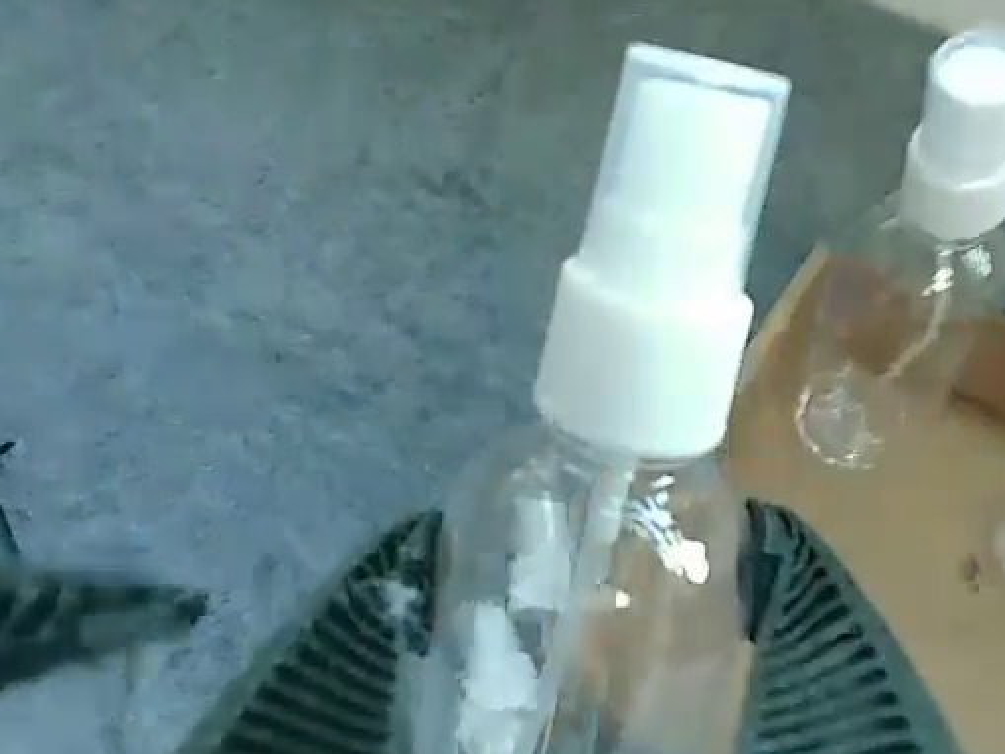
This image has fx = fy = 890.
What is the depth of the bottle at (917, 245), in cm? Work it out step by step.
Physical span ≈ 3.4 cm
Opposite edges: (866, 220), (1001, 287)
Span in pixels = √((1001 − 866)² + (287 − 220)²) = 151 px
Distance from the camera = focal length × physical span ÷ span in pixels = 890 × 3.4 ÷ 151 = 20.0 cm
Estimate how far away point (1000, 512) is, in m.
0.27
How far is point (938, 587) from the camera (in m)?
0.26
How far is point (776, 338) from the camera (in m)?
0.26
